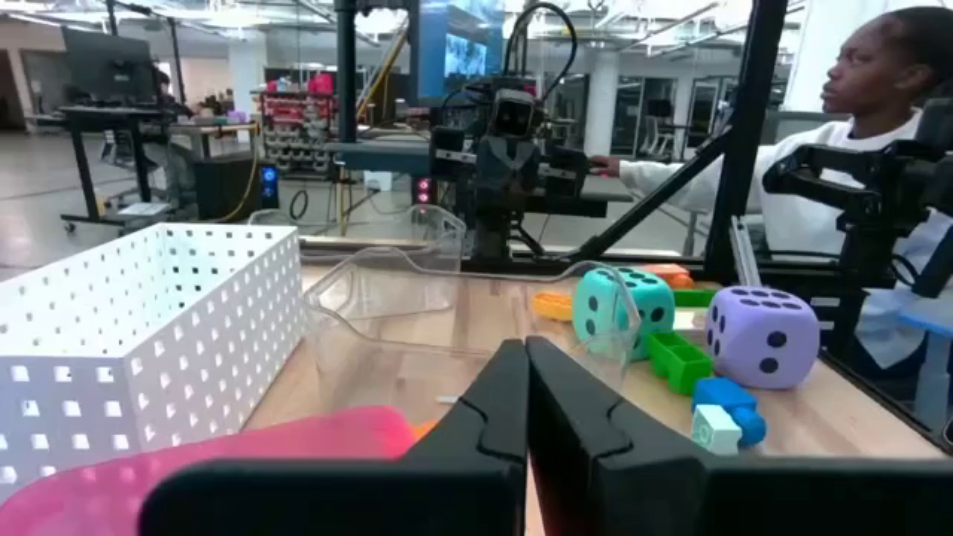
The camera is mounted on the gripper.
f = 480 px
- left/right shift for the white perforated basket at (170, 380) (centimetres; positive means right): -19.2
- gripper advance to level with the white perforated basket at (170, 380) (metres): 0.144
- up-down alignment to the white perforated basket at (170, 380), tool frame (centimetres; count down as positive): 9.9
